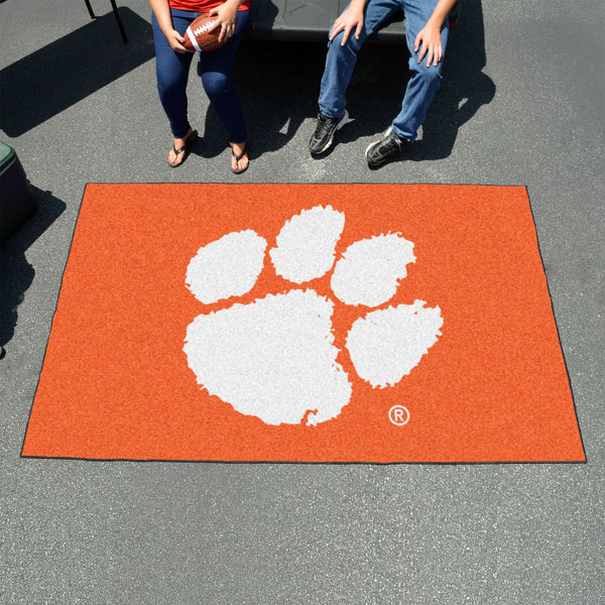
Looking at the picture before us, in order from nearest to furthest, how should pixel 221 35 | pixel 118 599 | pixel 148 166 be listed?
pixel 118 599, pixel 221 35, pixel 148 166

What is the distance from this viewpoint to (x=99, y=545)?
4.66 ft

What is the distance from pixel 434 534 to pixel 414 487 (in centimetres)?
13

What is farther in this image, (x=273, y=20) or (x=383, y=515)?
(x=273, y=20)

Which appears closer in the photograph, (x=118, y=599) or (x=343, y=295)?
(x=118, y=599)

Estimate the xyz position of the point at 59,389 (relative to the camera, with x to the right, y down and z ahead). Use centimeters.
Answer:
(-78, 28, 161)

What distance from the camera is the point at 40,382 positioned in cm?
162

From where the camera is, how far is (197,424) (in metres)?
1.55

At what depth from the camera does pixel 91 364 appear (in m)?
1.65

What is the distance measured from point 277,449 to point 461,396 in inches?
23.8

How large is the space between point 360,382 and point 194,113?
1376 millimetres

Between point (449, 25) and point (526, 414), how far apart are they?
142 centimetres

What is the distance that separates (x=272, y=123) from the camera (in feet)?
6.95

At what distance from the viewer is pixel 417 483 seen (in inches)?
58.2

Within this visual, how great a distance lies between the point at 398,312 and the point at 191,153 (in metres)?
1.07

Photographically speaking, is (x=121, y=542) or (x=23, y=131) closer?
(x=121, y=542)

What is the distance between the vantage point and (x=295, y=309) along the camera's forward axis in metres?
1.73

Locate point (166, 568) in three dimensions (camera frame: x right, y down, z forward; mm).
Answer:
(-378, 741, 1390)

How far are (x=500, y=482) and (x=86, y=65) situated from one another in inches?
94.9

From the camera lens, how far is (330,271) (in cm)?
180

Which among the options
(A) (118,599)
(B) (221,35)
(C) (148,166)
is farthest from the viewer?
(C) (148,166)

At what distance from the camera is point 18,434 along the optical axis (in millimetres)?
1547

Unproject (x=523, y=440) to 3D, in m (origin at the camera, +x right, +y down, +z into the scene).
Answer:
(0.68, 0.42, 1.53)
